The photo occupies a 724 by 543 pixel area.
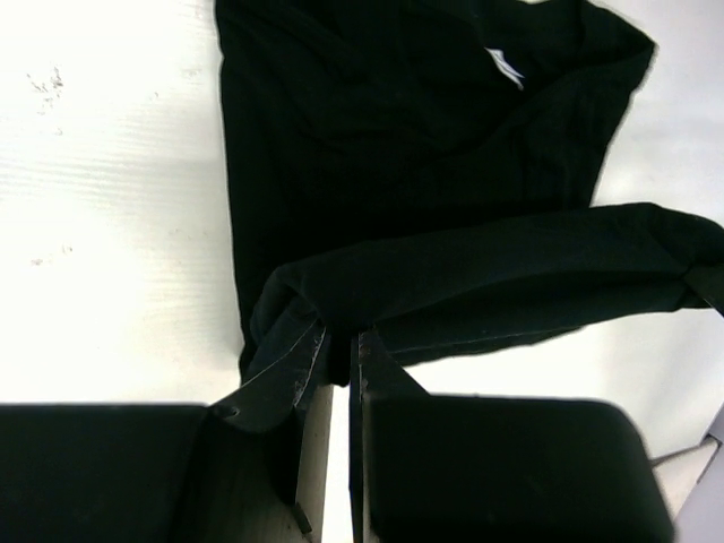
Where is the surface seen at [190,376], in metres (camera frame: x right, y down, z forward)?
(-0.110, 0.064, 0.290)

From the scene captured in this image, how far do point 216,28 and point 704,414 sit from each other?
0.79 meters

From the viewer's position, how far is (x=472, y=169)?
293mm

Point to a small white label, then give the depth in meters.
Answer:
(506, 66), 0.275 meters

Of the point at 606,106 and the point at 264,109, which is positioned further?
the point at 606,106

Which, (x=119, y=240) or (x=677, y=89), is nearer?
(x=119, y=240)

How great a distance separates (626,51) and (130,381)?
394 millimetres

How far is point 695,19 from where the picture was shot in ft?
1.05

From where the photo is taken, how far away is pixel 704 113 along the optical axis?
36.5 cm

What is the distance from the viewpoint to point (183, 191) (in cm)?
23.8

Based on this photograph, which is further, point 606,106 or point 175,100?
point 606,106

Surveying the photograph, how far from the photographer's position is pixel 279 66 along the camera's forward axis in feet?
0.74

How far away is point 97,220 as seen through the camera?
0.23 metres

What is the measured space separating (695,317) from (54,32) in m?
0.63

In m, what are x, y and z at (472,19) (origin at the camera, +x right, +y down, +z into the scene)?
(0.066, -0.149, 0.252)

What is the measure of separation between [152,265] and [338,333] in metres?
0.15

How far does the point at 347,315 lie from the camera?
0.488 ft

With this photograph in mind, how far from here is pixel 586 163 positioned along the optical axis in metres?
0.33
